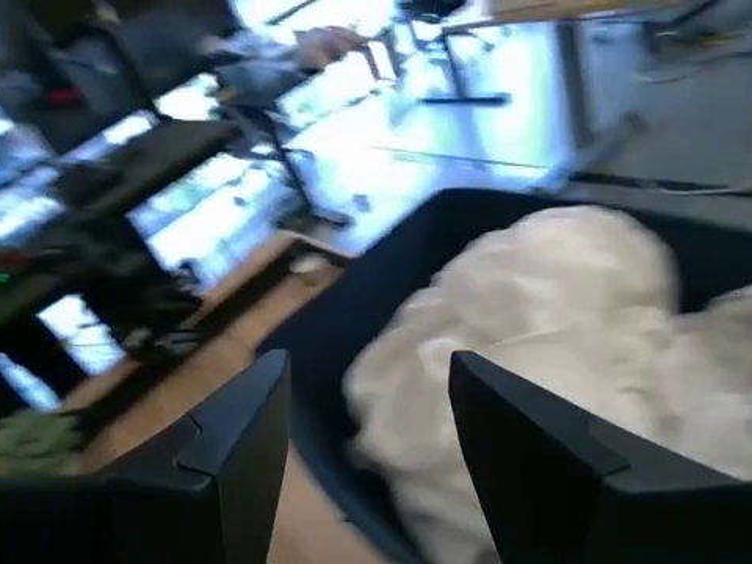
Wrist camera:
Of the cloth at (555,298) and the bin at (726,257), which do my fingertips lie closer to? the cloth
